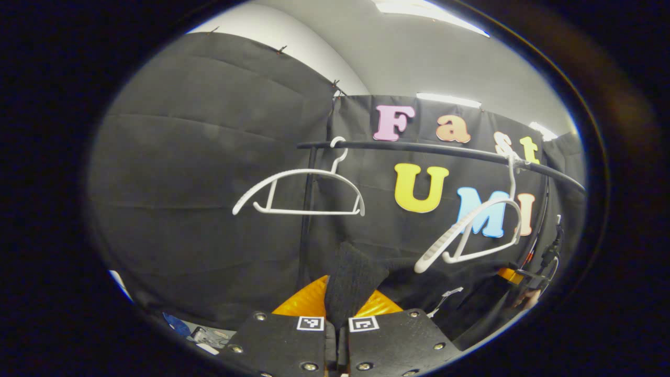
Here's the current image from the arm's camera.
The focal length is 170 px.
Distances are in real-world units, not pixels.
Prompt: Any idea how far the spot at x=353, y=65 is from the spot at x=254, y=254?
Response: 3.583 meters.

Prompt: Need to know how much deeper the spot at x=354, y=73 is than the spot at x=363, y=139.
Response: 1.217 meters.

Prompt: Tell me the distance from the viewpoint to the spot at x=324, y=258.
Response: 1.142 meters.

